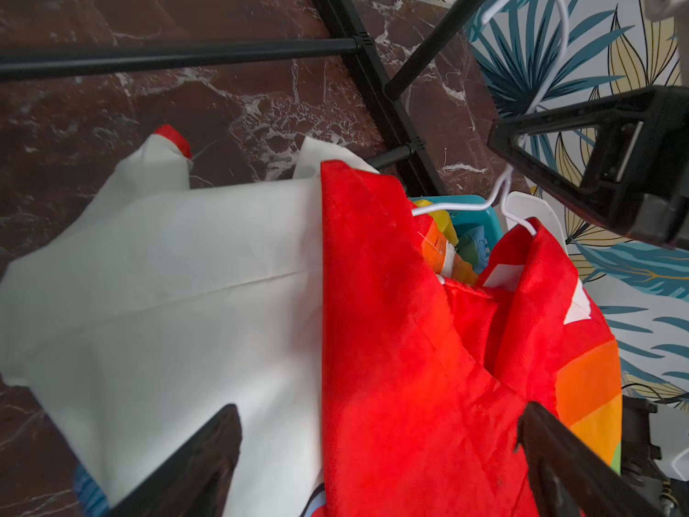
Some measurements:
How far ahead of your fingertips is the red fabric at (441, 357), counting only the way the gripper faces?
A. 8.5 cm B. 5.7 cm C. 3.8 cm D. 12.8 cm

B.

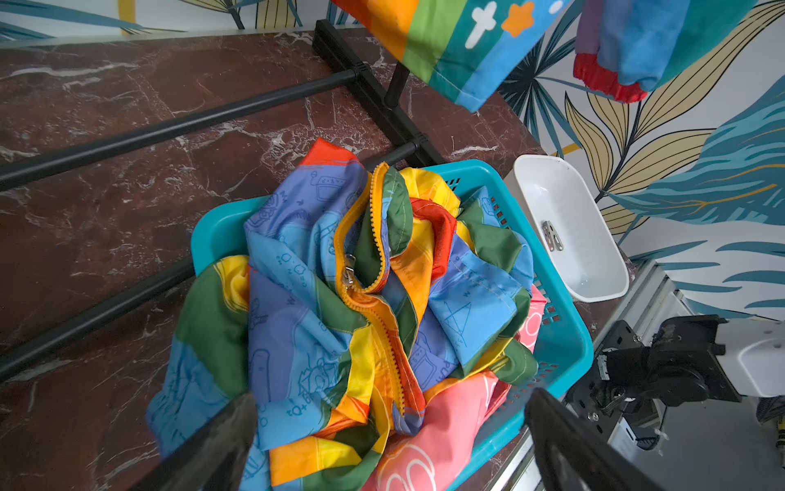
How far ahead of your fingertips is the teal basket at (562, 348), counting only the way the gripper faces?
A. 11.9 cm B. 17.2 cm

B.

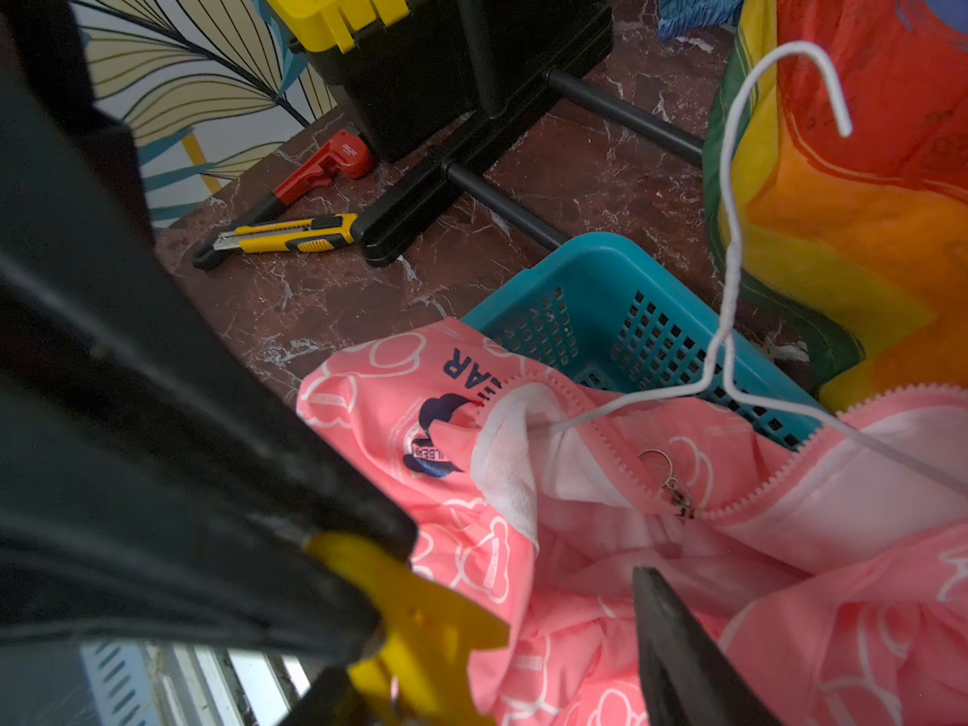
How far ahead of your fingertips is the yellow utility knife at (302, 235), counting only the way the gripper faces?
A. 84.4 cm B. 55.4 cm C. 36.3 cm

C.

